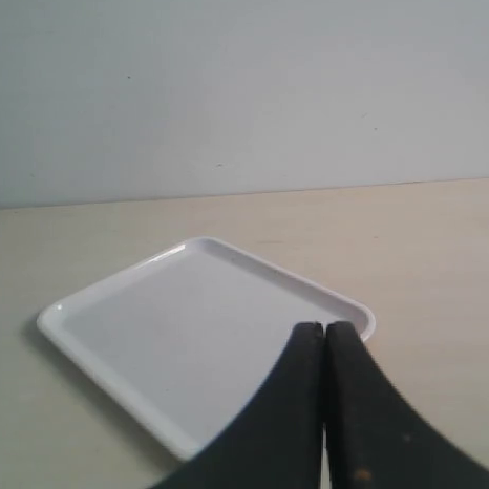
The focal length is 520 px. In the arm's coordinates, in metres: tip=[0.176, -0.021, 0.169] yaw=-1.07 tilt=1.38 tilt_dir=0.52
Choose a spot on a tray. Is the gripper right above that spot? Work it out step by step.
Tray: pixel (165, 333)
Spot straight below the gripper: below the image
Error right in the image ≈ -0.148 m
Error up in the image ≈ 0.250 m
Image right, in the arm's axes = (cos(yaw), sin(yaw)) = (cos(-1.07), sin(-1.07)) = (0.480, -0.877)
Image up, in the arm's axes = (-sin(yaw), cos(yaw)) = (0.877, 0.480)
Move = error right · image right + error up · image up = -0.148 · (0.480, -0.877) + 0.250 · (0.877, 0.480) = (0.148, 0.250) m
Goal = tip + move = (0.176, -0.021) + (0.148, 0.250) = (0.324, 0.229) m
Distance to move = √(0.148² + 0.250²) = 0.291 m
Lined up (within 0.02 m)? 0.291 ≥ 0.02, so no
